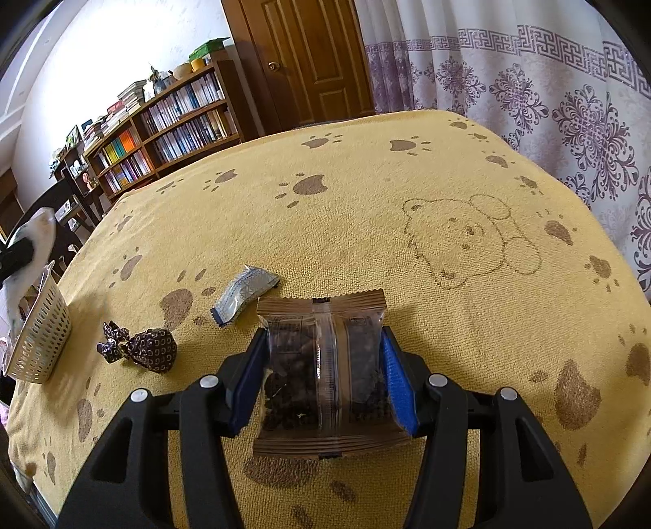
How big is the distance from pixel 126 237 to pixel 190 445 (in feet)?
1.287

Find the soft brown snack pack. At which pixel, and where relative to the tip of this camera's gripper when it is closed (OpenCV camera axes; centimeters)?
(325,374), offset (0.0, 0.7, -3.2)

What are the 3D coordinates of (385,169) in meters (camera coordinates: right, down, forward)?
(0.068, -0.108, 0.252)

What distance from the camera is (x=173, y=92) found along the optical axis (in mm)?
1139

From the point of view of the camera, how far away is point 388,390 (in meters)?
0.090

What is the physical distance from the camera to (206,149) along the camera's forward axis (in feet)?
4.735

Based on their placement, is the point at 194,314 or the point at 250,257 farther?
the point at 250,257

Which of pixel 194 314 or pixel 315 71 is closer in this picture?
pixel 194 314

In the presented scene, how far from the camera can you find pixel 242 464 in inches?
3.73

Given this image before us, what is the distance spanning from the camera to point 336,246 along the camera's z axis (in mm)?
186

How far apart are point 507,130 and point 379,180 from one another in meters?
0.456

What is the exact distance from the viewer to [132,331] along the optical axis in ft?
0.571

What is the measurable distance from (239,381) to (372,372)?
0.179ft

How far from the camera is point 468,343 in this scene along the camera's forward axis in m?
0.114

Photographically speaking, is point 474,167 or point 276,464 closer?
point 276,464

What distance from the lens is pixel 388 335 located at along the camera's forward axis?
105 millimetres

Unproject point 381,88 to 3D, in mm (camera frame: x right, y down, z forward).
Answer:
(303, -940, 1044)

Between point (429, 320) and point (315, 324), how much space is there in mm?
65
